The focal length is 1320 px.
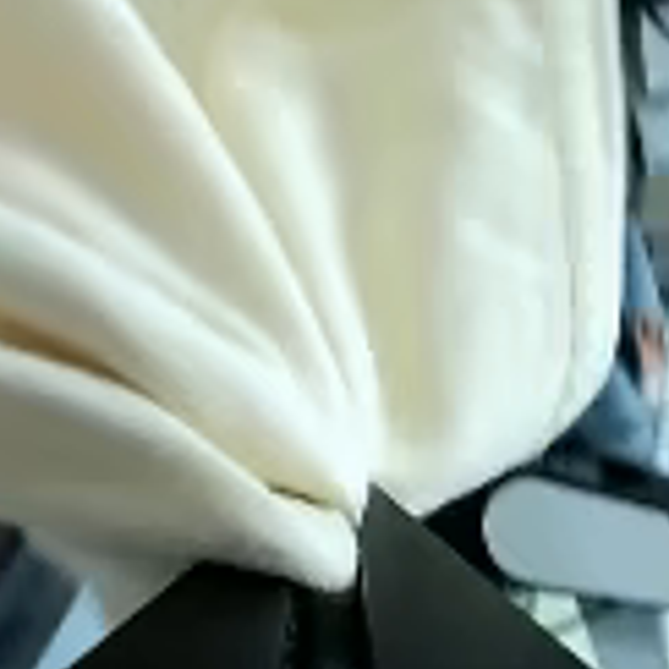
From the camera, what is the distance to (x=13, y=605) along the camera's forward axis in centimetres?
51.0

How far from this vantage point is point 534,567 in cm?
64.8

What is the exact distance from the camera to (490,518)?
0.65 metres

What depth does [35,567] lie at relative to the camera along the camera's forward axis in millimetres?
525
